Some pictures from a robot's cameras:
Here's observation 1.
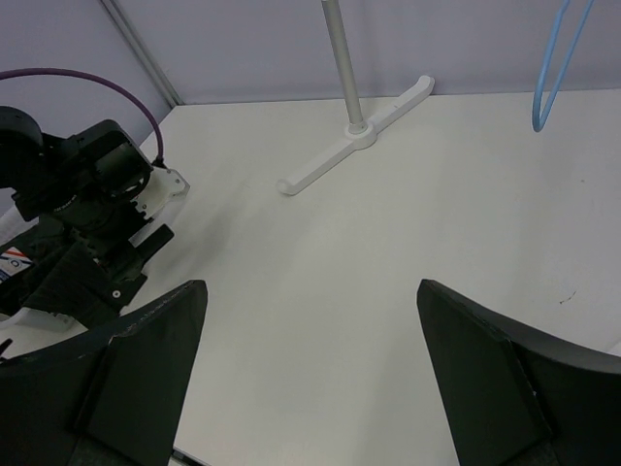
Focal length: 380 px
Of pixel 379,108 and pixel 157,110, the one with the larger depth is pixel 157,110.
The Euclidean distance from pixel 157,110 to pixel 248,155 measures 0.426 metres.
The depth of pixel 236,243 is 0.638 metres.
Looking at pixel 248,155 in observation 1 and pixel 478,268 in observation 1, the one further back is pixel 248,155 in observation 1.
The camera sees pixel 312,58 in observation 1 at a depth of 0.799 metres.
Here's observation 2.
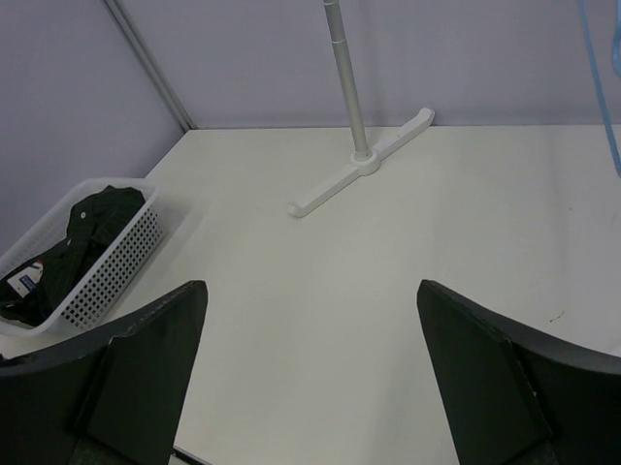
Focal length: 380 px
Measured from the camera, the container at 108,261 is 0.649 metres away.
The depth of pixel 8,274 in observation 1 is 0.638 metres.
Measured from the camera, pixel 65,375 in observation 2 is 0.067 metres away.
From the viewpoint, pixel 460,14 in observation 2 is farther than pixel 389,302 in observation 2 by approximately 0.091 metres.
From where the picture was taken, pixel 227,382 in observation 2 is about 0.535 metres away.
